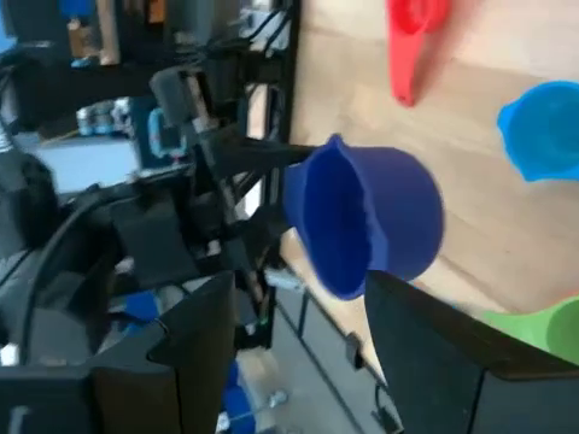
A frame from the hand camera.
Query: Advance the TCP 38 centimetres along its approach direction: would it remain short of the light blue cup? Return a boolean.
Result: False
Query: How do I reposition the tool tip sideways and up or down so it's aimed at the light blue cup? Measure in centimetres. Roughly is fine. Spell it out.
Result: Twenty-one centimetres to the right / two centimetres up
